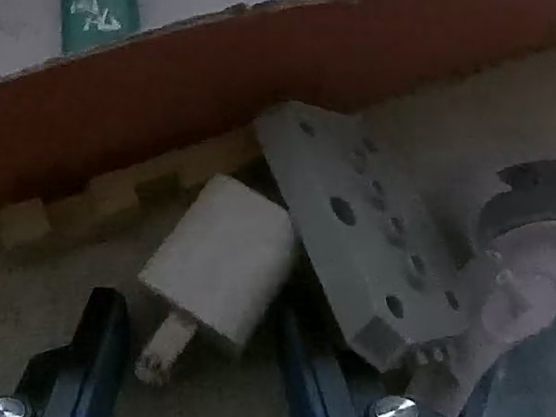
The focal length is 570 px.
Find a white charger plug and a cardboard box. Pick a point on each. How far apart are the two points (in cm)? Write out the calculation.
White charger plug: pixel (217, 267), depth ≈ 10.7 cm
Cardboard box: pixel (208, 82), depth ≈ 12.1 cm
Offset in the image plane ≈ 3.7 cm
Depth offset = 12.1 - 10.7 = 1.4 cm
Straight-line distance = √(offset in the image plane² + depth offset²) = √(3.7² + 1.4²) = 4.0 cm
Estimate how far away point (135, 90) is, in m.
0.115
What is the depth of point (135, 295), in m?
0.128
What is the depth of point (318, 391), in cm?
8.5
